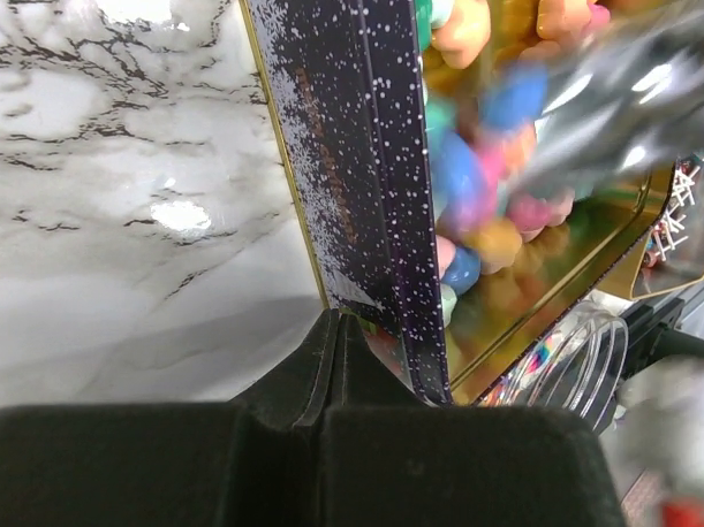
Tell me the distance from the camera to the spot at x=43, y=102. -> roughly 9.4 centimetres
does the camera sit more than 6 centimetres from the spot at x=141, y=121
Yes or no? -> yes
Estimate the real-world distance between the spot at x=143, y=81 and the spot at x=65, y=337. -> roughly 6.4 centimetres
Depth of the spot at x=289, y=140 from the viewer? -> roughly 12.5 centimetres
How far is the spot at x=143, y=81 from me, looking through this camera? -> roughly 10.4 centimetres
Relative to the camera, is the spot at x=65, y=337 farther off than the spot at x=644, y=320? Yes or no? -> no
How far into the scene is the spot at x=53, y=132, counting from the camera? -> roughly 9.6 centimetres
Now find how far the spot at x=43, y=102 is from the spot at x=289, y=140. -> roughly 5.6 centimetres
